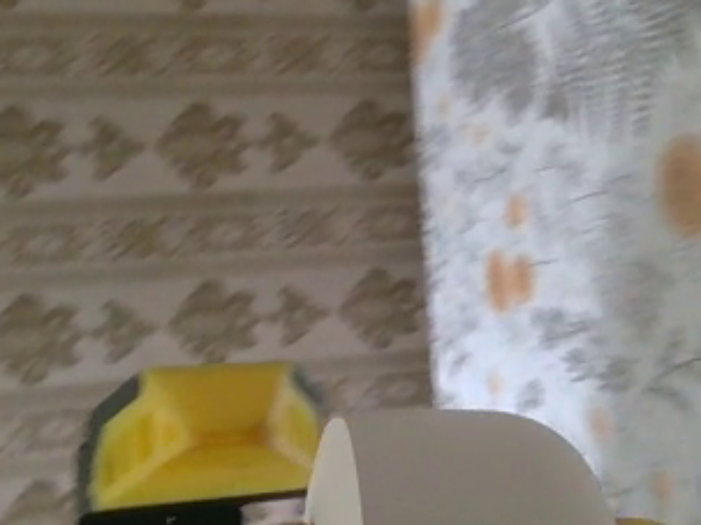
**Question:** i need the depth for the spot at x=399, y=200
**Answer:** 769 mm

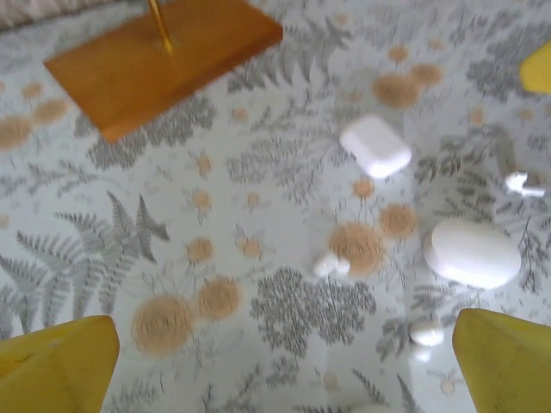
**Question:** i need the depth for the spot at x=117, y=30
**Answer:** 348 mm

